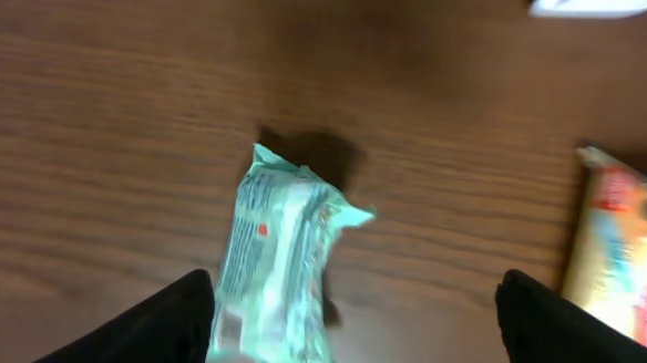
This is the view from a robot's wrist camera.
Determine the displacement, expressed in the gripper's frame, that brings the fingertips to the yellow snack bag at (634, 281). 15.7 cm right, then 7.3 cm down, then 7.8 cm forward
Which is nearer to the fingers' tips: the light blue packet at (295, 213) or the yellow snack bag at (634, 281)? the light blue packet
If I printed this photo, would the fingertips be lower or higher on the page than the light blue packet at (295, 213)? lower
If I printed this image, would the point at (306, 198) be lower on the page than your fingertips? no
